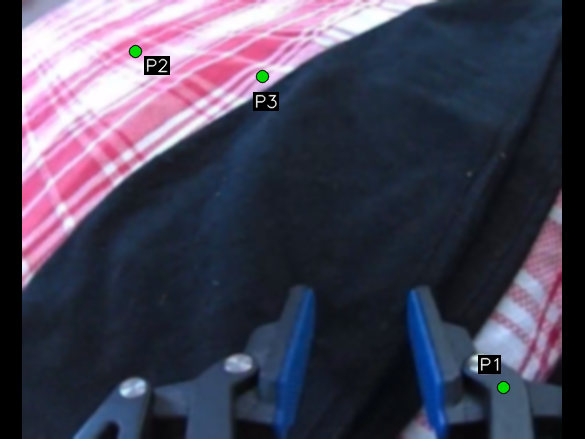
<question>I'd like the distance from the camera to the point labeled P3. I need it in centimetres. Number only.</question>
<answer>23.1</answer>
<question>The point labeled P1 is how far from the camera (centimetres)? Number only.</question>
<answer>6.2</answer>
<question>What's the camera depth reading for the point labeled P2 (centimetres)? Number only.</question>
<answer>33.8</answer>
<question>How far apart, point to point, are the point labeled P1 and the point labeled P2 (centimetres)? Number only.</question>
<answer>41.6</answer>
